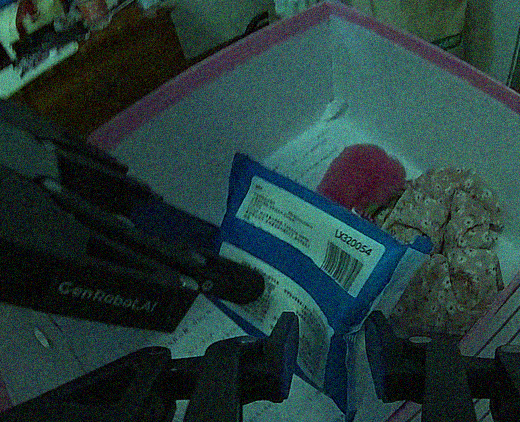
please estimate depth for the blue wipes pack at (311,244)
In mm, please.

178 millimetres.

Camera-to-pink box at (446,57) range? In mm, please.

209 millimetres.

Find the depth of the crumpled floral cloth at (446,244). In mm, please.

223 millimetres.

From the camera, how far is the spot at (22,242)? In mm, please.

95 millimetres.

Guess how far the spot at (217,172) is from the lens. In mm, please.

305 millimetres.

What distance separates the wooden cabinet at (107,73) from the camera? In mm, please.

930 millimetres.

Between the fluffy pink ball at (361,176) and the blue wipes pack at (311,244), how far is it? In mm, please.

86 millimetres.

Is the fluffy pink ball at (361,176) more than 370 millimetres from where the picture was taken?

No.

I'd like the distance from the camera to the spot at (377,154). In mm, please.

247 millimetres.

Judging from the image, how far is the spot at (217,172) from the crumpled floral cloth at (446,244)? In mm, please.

165 millimetres.

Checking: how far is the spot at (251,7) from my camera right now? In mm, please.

1393 millimetres.

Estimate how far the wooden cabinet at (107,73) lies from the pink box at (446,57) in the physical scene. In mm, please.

894 millimetres.

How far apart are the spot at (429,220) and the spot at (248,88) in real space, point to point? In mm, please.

144 millimetres.

